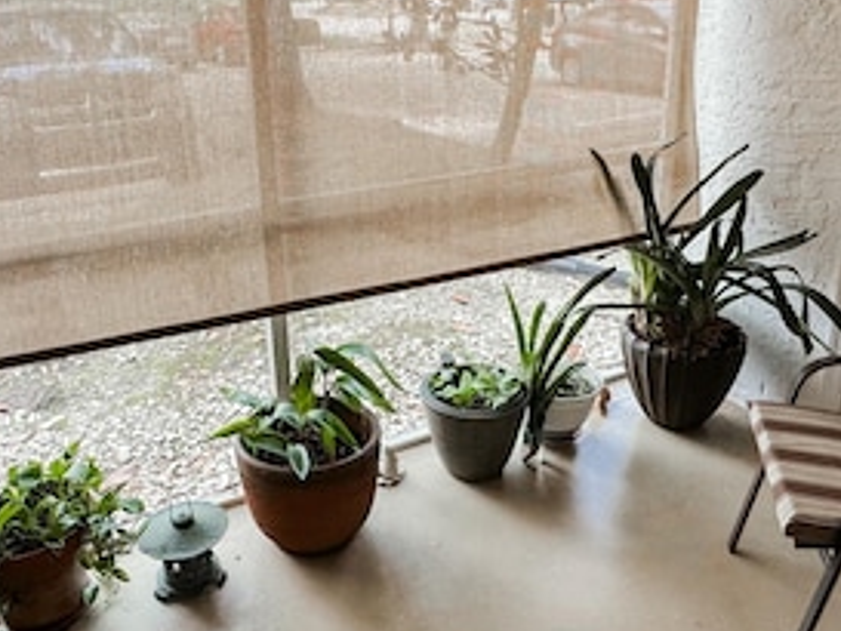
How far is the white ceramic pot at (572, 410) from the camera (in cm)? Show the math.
Edges: (600, 386), (551, 440)
Physical span ≈ 21.8 cm
Span in the image = √((600 − 551)² + (440 − 386)²) = 73 px
Focal length ≈ 780 px
Distance from the camera = focal length × physical span ÷ span in the image = 780 × 21.8 ÷ 73 = 232.9 cm
